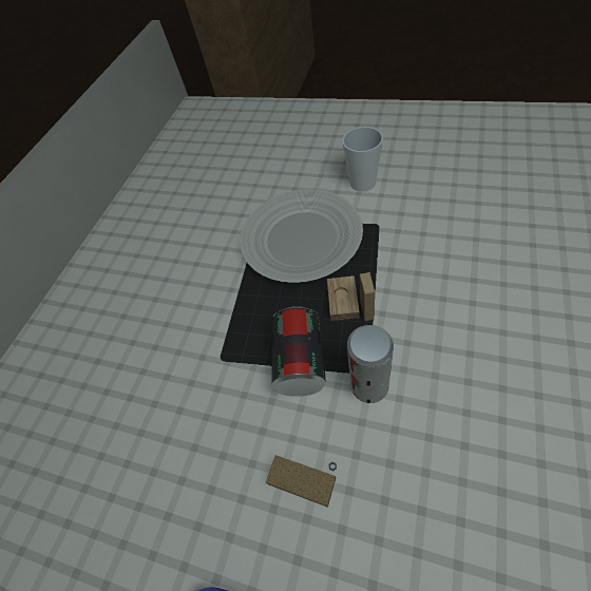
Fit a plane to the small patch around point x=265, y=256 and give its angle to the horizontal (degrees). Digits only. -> 19
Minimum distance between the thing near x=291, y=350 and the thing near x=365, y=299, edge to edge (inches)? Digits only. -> 2.6
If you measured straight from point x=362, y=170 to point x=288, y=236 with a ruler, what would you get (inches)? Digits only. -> 7.2
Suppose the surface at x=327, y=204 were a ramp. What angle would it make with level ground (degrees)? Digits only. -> 20
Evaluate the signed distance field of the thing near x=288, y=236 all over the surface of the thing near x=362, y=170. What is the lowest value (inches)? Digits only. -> 1.7
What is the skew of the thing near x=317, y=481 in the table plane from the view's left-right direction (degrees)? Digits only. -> 20
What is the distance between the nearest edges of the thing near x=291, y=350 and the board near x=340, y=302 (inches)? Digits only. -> 0.9
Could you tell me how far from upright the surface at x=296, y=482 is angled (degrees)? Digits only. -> 90
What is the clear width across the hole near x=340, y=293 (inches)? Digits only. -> 0.9
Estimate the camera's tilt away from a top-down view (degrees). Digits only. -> 35
